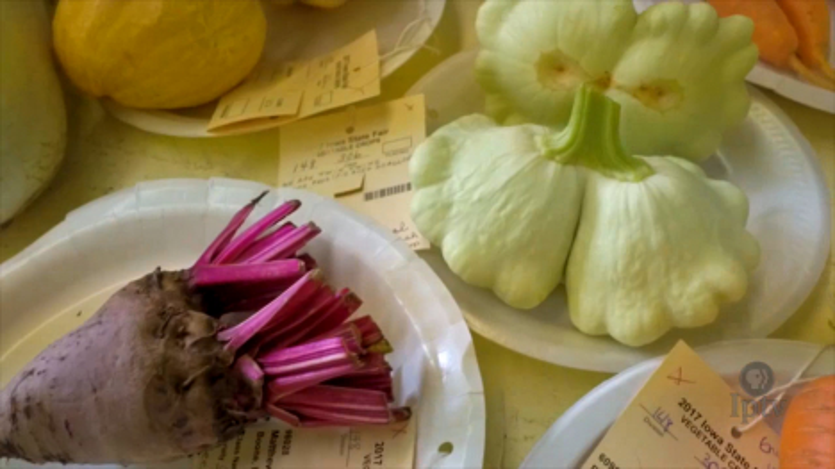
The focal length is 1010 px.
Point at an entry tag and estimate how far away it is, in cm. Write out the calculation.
Position in the image: (300, 88)
Edges: (209, 122), (379, 61)
Apparent span = √((379 - 209)² + (122 - 61)²) = 181 px
Real span ≈ 10.5 cm
Depth = focal length · real span / apparent span = 1010 · 10.5 / 181 = 58.6 cm
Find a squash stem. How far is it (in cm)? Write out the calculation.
Position in the image: (595, 139)
Edges: (571, 116), (639, 181)
Apparent span = √((639 - 571)² + (181 - 116)²) = 94 px
Real span ≈ 4.5 cm
Depth = focal length · real span / apparent span = 1010 · 4.5 / 94 = 48.4 cm
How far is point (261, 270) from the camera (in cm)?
47.9
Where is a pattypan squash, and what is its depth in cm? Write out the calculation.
Position in the image: (582, 222)
Edges: (411, 168), (750, 271)
Apparent span = √((750 - 411)² + (271 - 168)²) = 354 px
Real span ≈ 17.1 cm
Depth = focal length · real span / apparent span = 1010 · 17.1 / 354 = 48.8 cm
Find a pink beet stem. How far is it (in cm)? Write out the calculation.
Position in the image: (247, 273)
Edges: (191, 277), (304, 268)
Apparent span = √((304 - 191)² + (277 - 268)²) = 113 px
Real span ≈ 5.3 cm
Depth = focal length · real span / apparent span = 1010 · 5.3 / 113 = 47.4 cm
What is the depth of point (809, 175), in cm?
54.1
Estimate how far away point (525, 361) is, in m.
0.50
